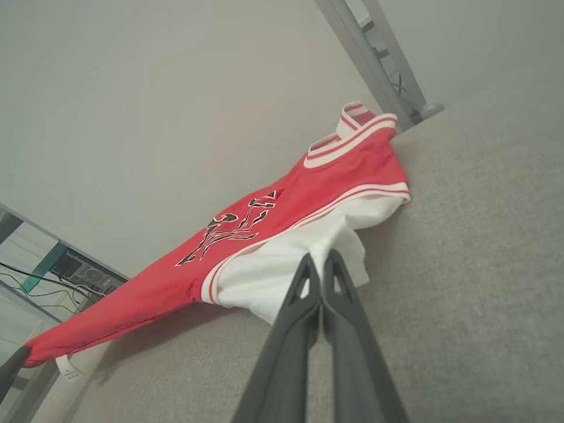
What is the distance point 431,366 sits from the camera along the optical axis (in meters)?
0.104

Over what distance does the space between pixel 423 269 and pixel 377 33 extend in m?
0.446

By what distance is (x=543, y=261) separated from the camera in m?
0.102

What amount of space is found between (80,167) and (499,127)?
86.4cm

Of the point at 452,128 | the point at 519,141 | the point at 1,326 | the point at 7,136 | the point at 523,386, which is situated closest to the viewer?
the point at 523,386

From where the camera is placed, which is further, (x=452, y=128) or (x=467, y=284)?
(x=452, y=128)

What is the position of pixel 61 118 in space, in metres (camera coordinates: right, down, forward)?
(-0.471, -0.197, 0.687)

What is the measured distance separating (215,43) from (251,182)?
0.896 feet

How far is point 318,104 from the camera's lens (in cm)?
54.1

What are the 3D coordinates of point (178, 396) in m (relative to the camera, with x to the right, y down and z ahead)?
(-0.077, 0.138, 0.215)

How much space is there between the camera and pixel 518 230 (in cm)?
11.9

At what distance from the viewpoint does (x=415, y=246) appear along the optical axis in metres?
0.157

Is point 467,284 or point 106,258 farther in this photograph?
point 106,258

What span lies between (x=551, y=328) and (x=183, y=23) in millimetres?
603

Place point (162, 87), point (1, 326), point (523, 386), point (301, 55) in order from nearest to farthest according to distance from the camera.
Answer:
point (523, 386) → point (301, 55) → point (162, 87) → point (1, 326)

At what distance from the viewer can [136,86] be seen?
60.3cm

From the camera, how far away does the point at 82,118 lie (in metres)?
0.677

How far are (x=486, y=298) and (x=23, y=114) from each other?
2.982 ft

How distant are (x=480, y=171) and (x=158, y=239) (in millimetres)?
876

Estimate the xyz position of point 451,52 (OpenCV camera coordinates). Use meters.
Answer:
(0.265, -0.251, 0.442)

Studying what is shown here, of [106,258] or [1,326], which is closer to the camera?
[106,258]

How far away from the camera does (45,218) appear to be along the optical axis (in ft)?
3.033

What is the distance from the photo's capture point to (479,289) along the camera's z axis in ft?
0.369
